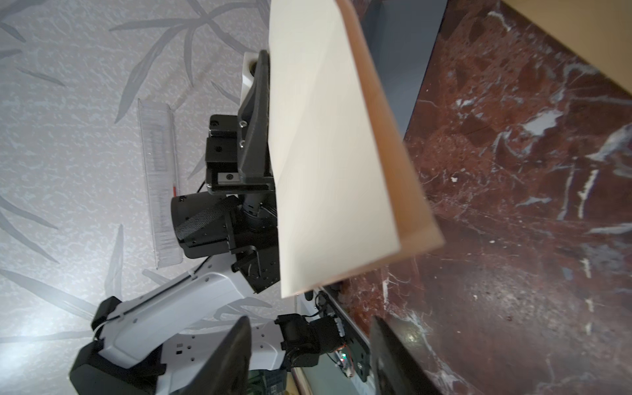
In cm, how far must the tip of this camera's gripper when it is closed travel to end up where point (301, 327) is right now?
40.8

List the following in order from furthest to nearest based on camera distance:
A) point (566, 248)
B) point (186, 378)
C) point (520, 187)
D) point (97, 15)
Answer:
point (97, 15)
point (186, 378)
point (520, 187)
point (566, 248)

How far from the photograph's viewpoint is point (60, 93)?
1.607ft

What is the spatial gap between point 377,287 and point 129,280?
2.130 feet

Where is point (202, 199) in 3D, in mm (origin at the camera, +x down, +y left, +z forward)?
(1, 120, 250)

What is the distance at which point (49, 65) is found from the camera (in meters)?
0.48

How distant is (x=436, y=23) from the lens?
0.24 metres

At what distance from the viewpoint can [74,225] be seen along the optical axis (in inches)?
21.17

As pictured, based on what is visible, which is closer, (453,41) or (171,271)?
(453,41)

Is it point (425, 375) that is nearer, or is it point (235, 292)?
point (425, 375)

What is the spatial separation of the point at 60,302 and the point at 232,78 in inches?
27.23

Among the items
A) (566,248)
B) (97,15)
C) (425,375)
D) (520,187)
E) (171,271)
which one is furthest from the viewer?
(171,271)

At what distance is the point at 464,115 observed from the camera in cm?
22.2

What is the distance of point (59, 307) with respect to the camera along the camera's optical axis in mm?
555

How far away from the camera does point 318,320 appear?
0.49m

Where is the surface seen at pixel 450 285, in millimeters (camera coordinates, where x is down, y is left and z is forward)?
(92, -161, 252)

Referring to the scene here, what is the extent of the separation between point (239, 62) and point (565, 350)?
752 millimetres

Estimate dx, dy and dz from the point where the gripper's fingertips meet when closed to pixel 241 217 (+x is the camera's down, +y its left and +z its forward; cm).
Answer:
(-3.1, 7.8, 16.3)

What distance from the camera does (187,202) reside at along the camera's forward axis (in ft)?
0.80

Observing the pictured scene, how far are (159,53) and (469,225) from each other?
2.352ft

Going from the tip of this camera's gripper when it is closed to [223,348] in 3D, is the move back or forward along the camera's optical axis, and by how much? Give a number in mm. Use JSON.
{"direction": "back", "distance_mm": 21}

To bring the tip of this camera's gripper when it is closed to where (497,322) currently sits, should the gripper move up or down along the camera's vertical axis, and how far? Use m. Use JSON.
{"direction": "down", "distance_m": 0.059}

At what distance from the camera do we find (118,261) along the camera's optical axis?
0.59 metres

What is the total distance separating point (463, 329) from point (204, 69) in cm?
72.3

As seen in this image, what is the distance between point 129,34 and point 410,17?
617mm

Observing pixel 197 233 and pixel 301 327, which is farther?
pixel 301 327

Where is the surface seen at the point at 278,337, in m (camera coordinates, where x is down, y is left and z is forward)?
(0.246, 0.056, 0.422)
